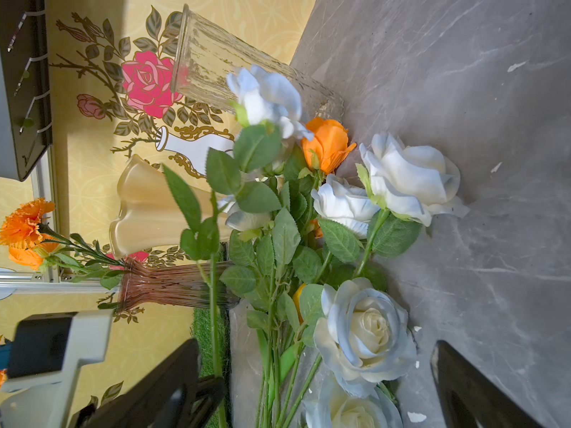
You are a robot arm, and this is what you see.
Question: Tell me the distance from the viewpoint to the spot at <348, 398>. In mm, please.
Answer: 187 millimeters

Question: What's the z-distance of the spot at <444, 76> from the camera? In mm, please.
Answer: 203 millimeters

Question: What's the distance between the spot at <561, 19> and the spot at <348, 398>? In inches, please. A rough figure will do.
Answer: 12 inches

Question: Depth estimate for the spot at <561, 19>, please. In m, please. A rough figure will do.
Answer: 0.14 meters

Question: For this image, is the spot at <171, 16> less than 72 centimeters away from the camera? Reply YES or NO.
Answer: YES

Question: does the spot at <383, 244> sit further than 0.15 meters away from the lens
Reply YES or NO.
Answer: YES

